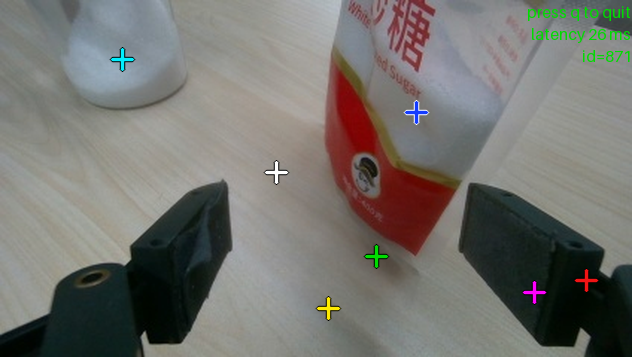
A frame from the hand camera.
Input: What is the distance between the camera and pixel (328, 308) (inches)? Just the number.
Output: 5.6
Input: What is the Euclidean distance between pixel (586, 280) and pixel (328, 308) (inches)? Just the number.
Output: 3.9
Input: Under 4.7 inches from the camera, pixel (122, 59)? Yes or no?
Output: No
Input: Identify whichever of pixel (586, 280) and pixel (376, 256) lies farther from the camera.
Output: pixel (376, 256)
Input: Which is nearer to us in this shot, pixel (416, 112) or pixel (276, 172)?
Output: pixel (416, 112)
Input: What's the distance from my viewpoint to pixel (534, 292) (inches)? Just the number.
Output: 2.8
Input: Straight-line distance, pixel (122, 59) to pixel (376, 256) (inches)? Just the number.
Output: 7.7
